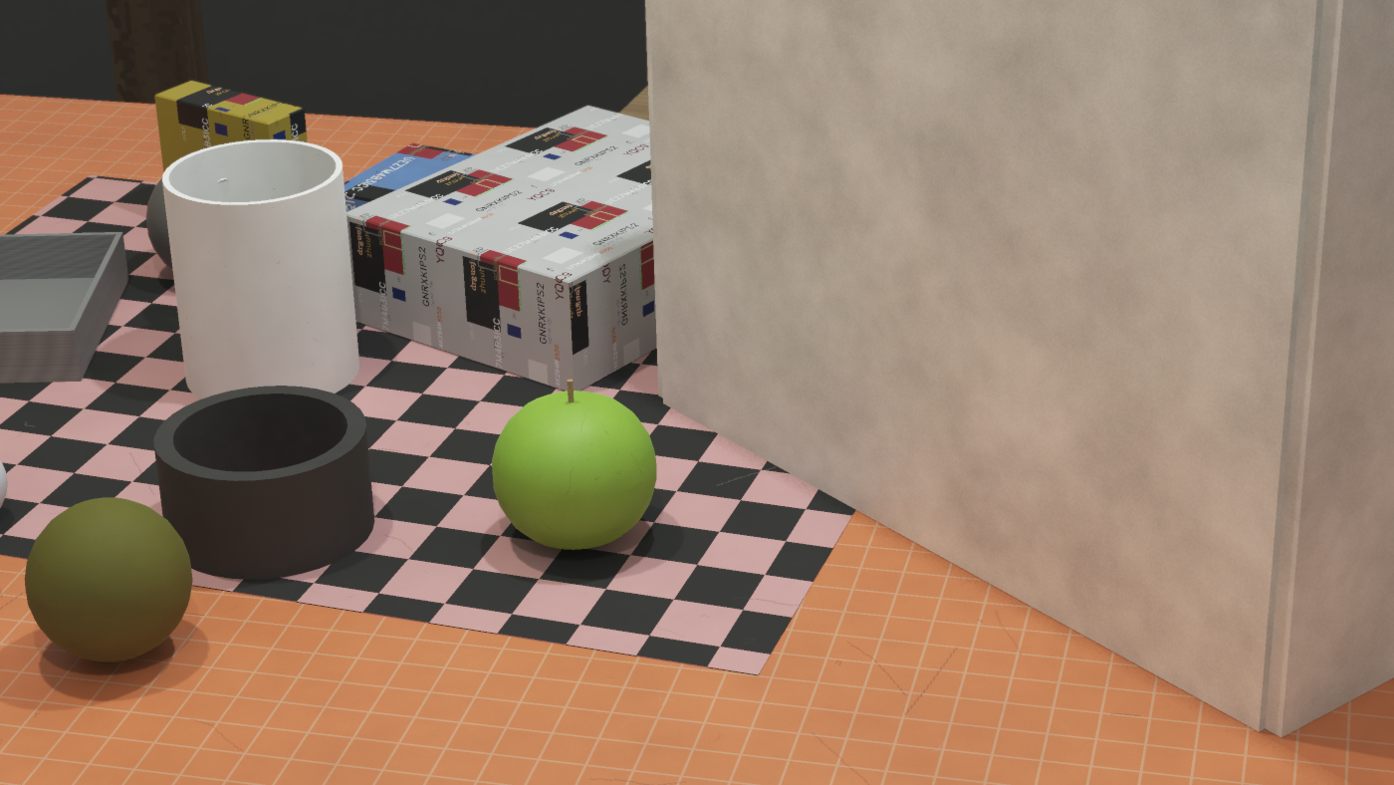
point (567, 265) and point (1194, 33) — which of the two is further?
point (567, 265)

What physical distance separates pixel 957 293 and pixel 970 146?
0.066 metres

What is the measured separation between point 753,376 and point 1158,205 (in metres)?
0.288

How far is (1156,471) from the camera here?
1.044m

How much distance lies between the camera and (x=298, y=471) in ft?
3.776

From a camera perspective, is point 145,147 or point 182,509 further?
point 145,147

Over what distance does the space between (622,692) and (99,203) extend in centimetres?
62.2

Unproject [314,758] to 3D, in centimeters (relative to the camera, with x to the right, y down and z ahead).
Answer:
(-14.7, 14.1, 104.1)

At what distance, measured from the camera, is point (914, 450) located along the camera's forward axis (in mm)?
1163

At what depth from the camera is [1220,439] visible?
3.318 feet

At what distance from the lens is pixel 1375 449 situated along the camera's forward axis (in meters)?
1.011

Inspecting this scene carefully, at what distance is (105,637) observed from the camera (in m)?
1.077

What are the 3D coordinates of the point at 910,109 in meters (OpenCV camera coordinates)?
(0.087, -0.115, 1.099)

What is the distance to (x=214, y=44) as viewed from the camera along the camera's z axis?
13.518 feet

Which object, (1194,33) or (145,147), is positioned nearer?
(1194,33)

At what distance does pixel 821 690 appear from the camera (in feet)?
3.529

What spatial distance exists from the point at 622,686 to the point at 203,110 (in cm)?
53.4
